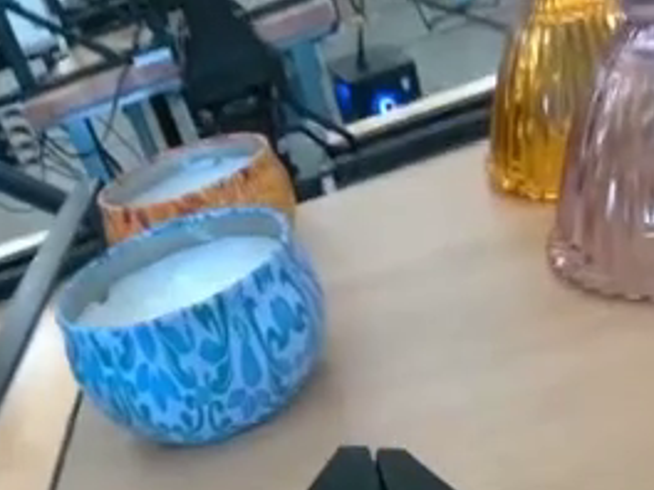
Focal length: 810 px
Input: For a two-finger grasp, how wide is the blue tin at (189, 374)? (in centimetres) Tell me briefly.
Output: To fit around the blue tin at (189, 374), the fingers should spread 5.7 cm.
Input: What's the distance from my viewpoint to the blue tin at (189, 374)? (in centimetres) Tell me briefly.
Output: From where the picture was taken, the blue tin at (189, 374) is about 16.7 cm away.
